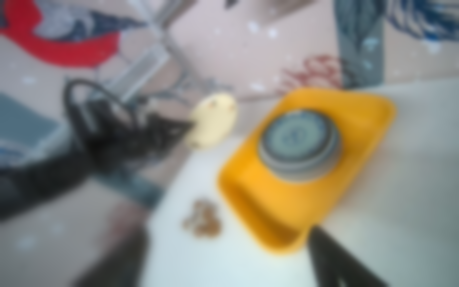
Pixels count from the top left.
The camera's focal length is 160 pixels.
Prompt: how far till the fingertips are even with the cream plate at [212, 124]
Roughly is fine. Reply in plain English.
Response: Something like 311 mm.

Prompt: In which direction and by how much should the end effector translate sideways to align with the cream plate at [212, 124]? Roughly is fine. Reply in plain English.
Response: 36 mm left, roughly.

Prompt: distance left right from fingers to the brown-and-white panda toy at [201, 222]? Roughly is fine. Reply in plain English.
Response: Estimate: 67 mm left.

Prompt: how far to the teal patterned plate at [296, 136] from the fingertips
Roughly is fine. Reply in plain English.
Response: It measures 339 mm.

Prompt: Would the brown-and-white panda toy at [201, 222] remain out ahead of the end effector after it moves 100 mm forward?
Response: yes

